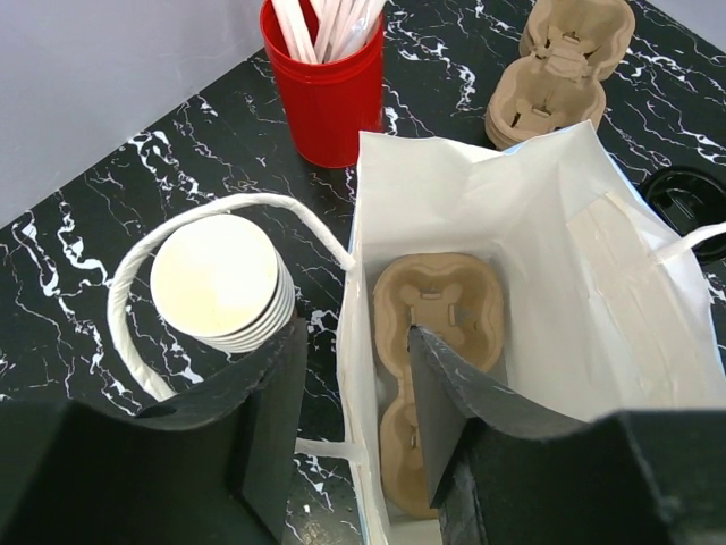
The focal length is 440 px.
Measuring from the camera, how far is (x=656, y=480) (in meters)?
0.03

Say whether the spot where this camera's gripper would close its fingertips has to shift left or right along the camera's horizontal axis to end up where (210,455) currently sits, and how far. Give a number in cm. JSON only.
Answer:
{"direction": "left", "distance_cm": 1.8}

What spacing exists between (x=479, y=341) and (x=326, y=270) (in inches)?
6.86

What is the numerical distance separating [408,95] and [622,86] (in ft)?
0.83

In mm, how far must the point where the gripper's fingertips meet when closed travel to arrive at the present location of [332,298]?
305

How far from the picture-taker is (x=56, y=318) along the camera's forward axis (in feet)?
1.50

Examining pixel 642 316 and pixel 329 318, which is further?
pixel 329 318

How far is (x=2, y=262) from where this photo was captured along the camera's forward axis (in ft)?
1.57

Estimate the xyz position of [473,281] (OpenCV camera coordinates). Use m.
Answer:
(0.093, 0.004, 0.377)

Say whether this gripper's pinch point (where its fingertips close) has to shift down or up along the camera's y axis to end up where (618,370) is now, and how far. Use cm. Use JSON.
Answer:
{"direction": "down", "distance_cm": 3.0}

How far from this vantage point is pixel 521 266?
32.0 centimetres

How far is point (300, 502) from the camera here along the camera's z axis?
1.302 feet

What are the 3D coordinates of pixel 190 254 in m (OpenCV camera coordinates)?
(-0.122, -0.015, 0.307)

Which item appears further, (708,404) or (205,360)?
(205,360)

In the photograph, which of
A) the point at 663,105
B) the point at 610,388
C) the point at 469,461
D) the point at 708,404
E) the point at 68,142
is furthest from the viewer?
the point at 663,105

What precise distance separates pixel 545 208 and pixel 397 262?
0.13 meters

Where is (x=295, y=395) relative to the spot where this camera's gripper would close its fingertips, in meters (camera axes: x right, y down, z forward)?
(-0.018, 0.015, -0.023)

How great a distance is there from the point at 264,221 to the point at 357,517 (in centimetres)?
30.6

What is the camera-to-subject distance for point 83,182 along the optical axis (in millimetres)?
506

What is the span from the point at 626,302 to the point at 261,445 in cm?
19.8

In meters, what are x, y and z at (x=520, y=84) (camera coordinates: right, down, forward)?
(0.163, -0.201, 0.459)

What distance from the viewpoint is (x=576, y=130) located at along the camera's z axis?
20.0cm

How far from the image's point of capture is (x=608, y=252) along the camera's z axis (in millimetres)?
219

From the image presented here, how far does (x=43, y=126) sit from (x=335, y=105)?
0.30 m

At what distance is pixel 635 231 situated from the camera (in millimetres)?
198

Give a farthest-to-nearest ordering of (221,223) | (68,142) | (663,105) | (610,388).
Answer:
(663,105)
(68,142)
(221,223)
(610,388)

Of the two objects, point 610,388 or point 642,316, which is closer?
point 642,316
